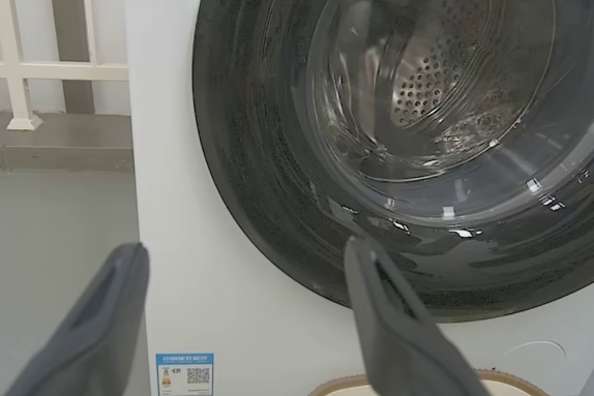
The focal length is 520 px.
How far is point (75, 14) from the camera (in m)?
1.085
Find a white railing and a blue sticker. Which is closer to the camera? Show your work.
White railing: at (11, 69), depth ≈ 113.3 cm
Blue sticker: at (186, 379), depth ≈ 57.4 cm
Depths: 57.4 < 113.3
Closer: blue sticker
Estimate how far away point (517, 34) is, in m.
0.469
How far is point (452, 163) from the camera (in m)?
0.534
